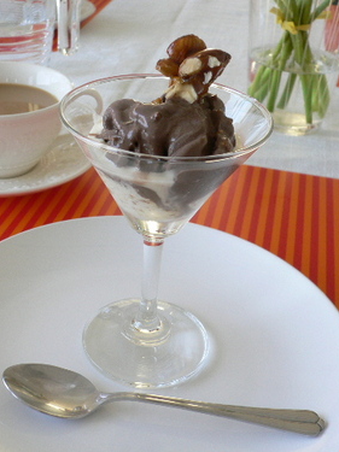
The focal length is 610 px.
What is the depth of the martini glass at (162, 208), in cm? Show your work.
Edge pixels: (162, 75), (162, 388)
Physical span ≈ 15.1 cm
Apparent span = 388 - 75 = 313 px
Depth = focal length * physical span / apparent span = 610 * 15.1 / 313 = 29.4 cm
